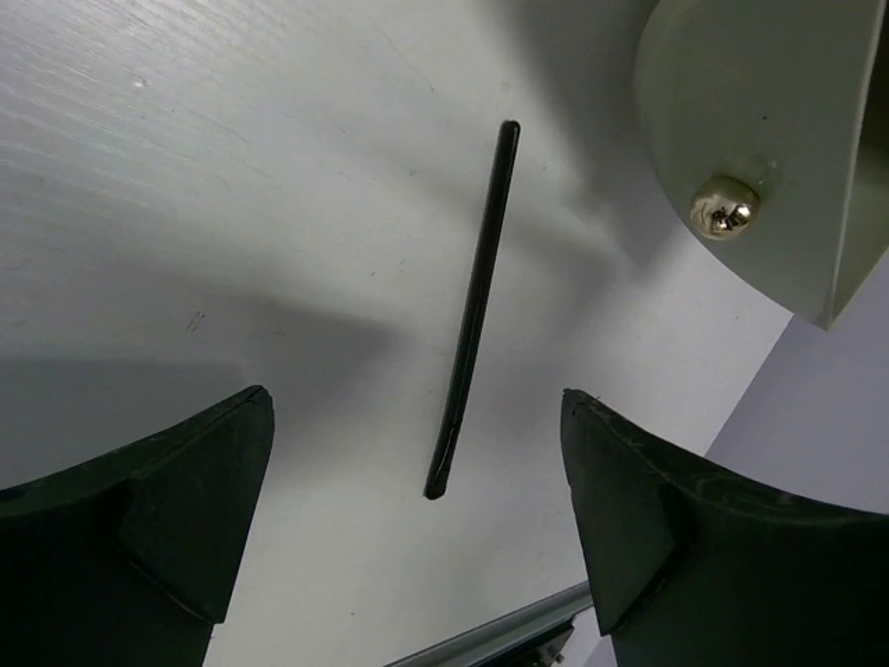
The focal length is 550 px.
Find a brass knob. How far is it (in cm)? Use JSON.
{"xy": [724, 202], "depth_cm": 19.3}
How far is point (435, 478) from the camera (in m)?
0.262
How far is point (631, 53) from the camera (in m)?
0.211
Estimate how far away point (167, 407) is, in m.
0.153
